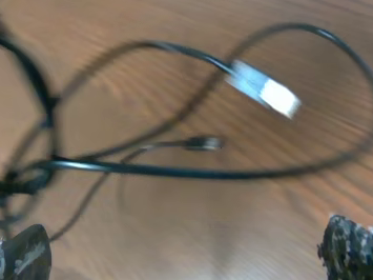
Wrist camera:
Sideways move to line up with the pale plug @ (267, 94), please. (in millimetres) Right by 89 mm
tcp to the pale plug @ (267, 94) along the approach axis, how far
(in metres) 0.260 m
